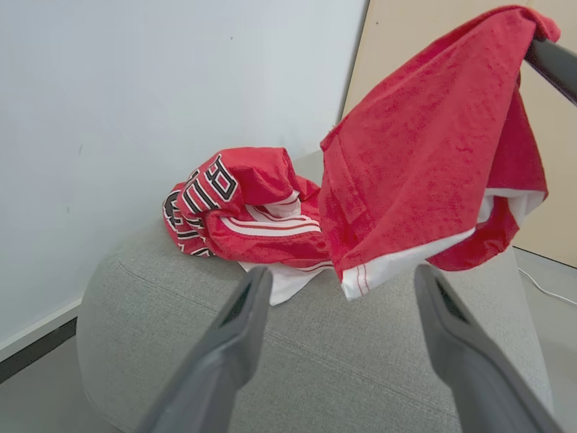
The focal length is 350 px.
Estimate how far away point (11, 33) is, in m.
0.400
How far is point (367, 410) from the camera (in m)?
0.329
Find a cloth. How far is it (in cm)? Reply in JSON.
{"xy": [432, 185], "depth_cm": 21.5}
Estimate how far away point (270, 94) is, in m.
1.018
